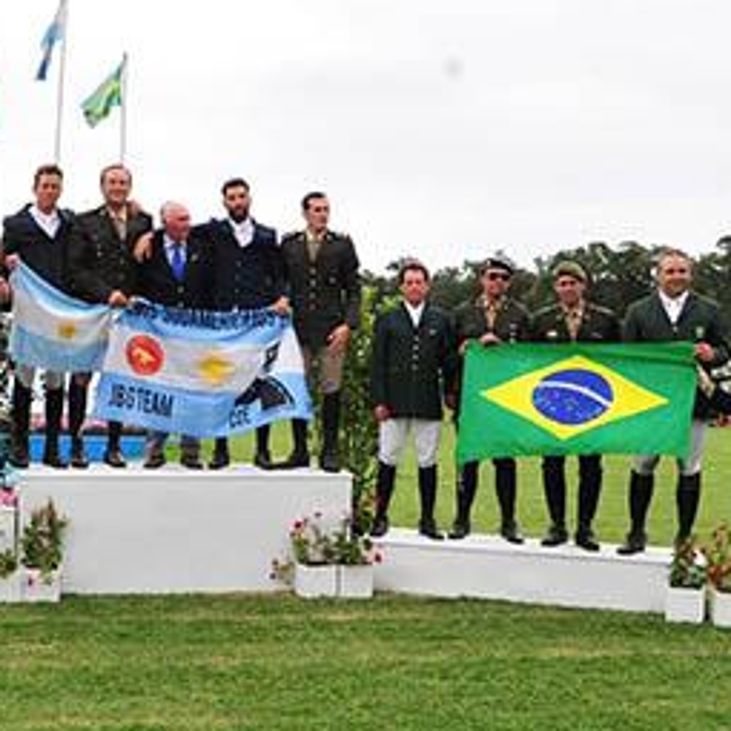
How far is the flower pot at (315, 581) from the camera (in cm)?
799.2
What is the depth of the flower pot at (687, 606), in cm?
762.5
